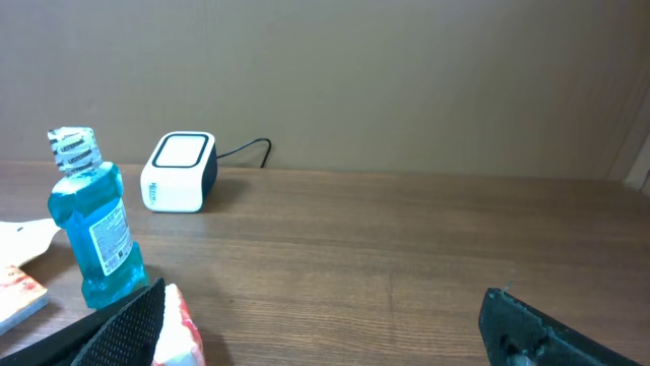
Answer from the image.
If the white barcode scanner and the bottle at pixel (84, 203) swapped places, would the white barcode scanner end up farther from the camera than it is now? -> no
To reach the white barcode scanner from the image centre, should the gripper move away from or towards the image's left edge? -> towards
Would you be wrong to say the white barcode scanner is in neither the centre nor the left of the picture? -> yes
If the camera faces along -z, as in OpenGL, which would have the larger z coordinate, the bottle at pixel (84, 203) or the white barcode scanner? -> the bottle
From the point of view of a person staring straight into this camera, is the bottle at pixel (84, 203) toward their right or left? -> right
